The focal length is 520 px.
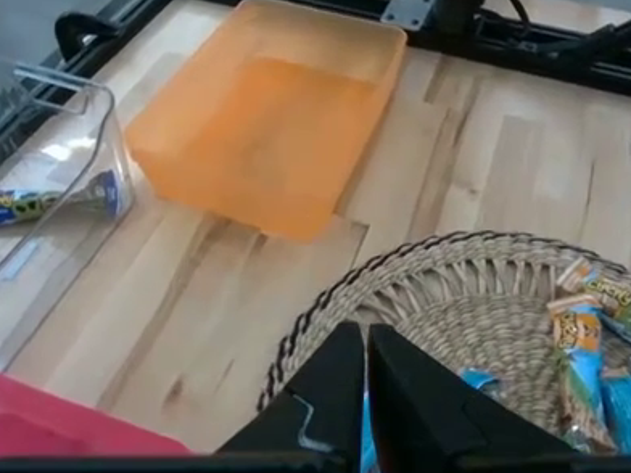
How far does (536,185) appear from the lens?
0.494 meters

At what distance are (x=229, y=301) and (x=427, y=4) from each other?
1.473 feet

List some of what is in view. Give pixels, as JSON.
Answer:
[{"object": "blue strip", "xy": [364, 452]}]

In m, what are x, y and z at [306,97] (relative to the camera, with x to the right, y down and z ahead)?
(-0.010, -0.150, 0.570)

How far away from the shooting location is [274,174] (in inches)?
19.70

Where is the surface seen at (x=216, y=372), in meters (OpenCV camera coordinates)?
(-0.073, 0.100, 0.381)

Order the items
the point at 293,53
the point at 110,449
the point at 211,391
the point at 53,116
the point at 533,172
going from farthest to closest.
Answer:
the point at 293,53 > the point at 53,116 > the point at 533,172 > the point at 211,391 > the point at 110,449

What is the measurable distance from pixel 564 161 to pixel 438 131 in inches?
4.96

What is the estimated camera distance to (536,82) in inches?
23.16

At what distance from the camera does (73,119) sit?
1.795ft

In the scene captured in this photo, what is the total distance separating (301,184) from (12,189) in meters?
0.272

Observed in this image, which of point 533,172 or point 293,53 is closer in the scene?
point 533,172

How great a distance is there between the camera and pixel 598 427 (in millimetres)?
327

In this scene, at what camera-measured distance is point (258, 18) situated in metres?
0.593

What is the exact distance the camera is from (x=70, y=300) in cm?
41.6

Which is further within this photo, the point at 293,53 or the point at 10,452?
the point at 293,53

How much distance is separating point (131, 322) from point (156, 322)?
0.066 ft

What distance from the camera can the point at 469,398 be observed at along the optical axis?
7.1cm
